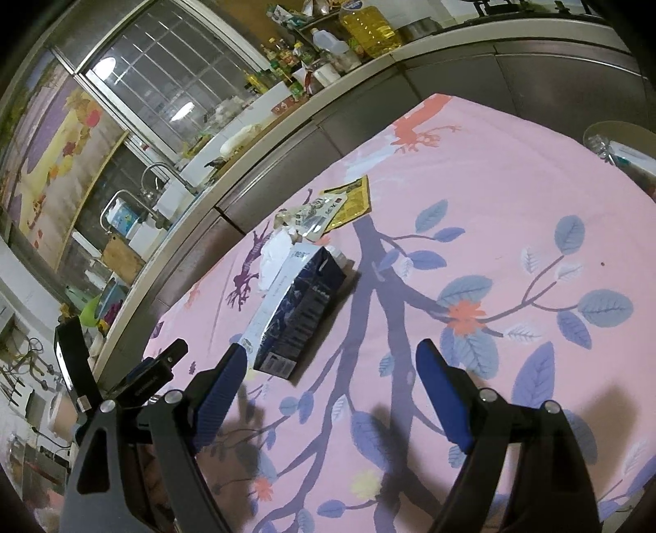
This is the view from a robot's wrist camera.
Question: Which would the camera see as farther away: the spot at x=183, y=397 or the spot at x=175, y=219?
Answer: The spot at x=175, y=219.

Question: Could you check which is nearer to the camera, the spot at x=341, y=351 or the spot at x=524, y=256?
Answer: Looks like the spot at x=524, y=256.

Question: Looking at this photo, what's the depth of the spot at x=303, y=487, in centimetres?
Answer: About 15.4 centimetres from the camera.

